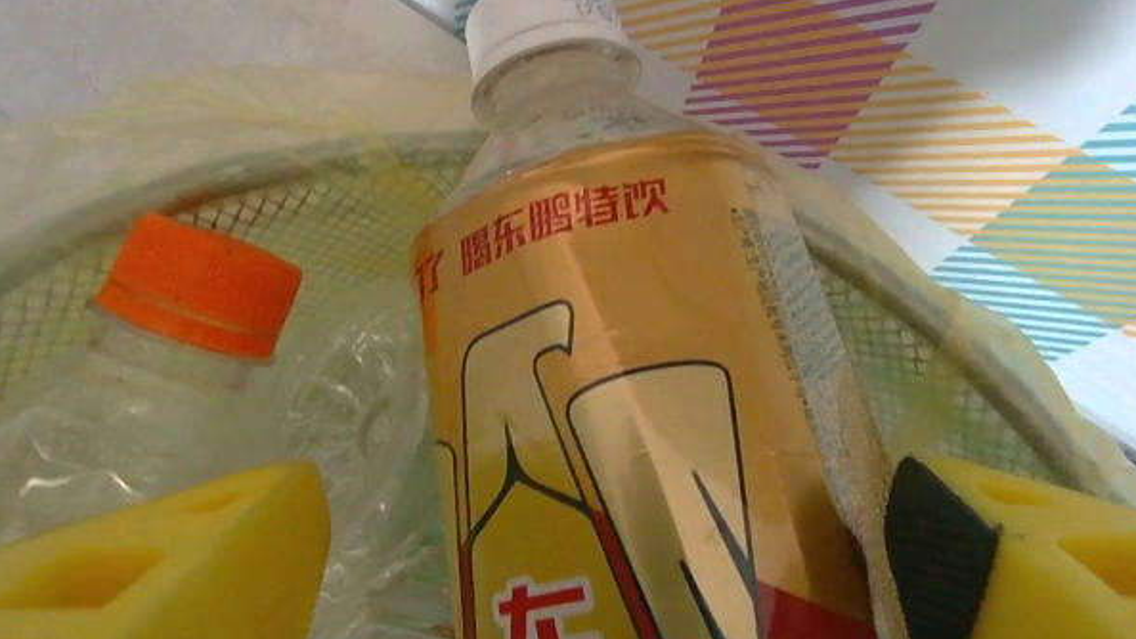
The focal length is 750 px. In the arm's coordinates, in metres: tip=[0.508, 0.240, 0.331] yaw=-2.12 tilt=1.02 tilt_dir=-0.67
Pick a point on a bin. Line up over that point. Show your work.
Bin: pixel (377, 211)
Where the gripper would land: (609, 500)
Offset right in the picture ≈ -0.040 m
Offset up in the picture ≈ 0.065 m
Picture right, in the arm's axes = (cos(yaw), sin(yaw)) = (cos(-2.12), sin(-2.12)) = (-0.522, -0.853)
Picture up, in the arm's axes = (-sin(yaw), cos(yaw)) = (0.853, -0.522)
Move = offset right · picture right + offset up · picture up = -0.040 · (-0.522, -0.853) + 0.065 · (0.853, -0.522) = (0.076, 0.000) m
New position = tip + move = (0.508, 0.240) + (0.076, 0.000) = (0.584, 0.240) m
Distance to move = √(0.076² + 0.000²) = 0.076 m
Lined up to begin with (within 0.02 m)? 0.076 ≥ 0.02, so no
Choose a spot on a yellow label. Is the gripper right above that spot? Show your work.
Yellow label: pixel (626, 387)
Where the gripper would land: (609, 500)
Offset right in the picture ≈ 0.001 m
Offset up in the picture ≈ 0.012 m
Picture right, in the arm's axes = (cos(yaw), sin(yaw)) = (cos(-2.12), sin(-2.12)) = (-0.522, -0.853)
Picture up, in the arm's axes = (-sin(yaw), cos(yaw)) = (0.853, -0.522)
Move = offset right · picture right + offset up · picture up = 0.001 · (-0.522, -0.853) + 0.012 · (0.853, -0.522) = (0.010, -0.007) m
New position = tip + move = (0.508, 0.240) + (0.010, -0.007) = (0.518, 0.233) m
Distance to move = √(0.010² + (-0.007)²) = 0.012 m
Lined up (within 0.02 m)? 0.012 < 0.02, so yes
